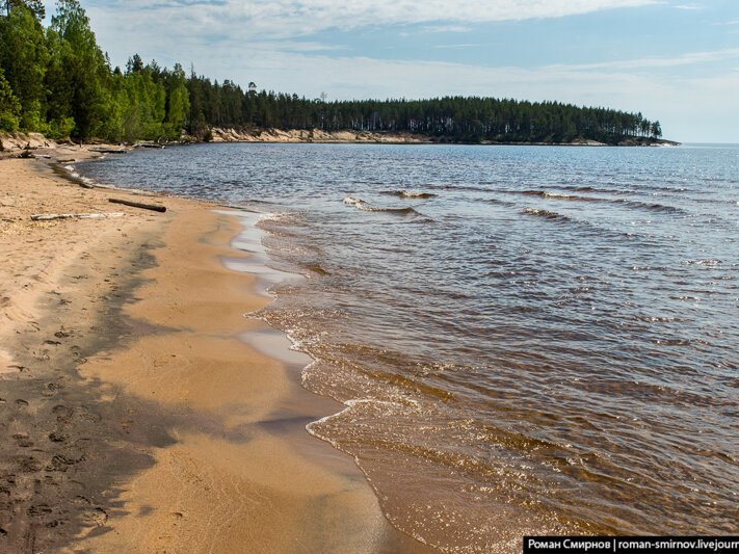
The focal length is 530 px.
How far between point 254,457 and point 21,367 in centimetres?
325

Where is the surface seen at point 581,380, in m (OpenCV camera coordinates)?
(3.13, 1.53, 7.80)

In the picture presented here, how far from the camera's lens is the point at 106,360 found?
23.0 feet

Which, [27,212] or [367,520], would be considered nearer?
[367,520]

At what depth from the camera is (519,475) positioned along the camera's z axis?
5.43m

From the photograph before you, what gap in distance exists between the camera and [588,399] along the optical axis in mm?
7193

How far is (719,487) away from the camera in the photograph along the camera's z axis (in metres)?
5.35

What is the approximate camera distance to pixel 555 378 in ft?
25.7

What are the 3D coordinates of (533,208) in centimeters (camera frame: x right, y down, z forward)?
(907, -379, 2916)

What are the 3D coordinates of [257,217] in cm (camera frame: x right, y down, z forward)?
(-511, -270, 2388)

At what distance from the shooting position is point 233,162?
6575cm

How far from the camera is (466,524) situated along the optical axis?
181 inches

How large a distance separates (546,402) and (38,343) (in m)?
6.86

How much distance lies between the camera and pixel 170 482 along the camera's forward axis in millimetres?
4680

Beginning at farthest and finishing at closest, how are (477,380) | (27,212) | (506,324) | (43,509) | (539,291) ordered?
(27,212), (539,291), (506,324), (477,380), (43,509)

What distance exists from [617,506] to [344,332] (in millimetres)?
5445

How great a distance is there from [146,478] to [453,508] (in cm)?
278

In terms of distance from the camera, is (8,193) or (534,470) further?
(8,193)

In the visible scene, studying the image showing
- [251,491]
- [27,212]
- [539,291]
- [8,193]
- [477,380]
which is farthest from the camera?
[8,193]

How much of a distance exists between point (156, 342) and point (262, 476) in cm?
382

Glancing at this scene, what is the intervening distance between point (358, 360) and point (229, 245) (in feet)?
31.9

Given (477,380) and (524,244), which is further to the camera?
(524,244)

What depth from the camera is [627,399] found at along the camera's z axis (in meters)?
7.25
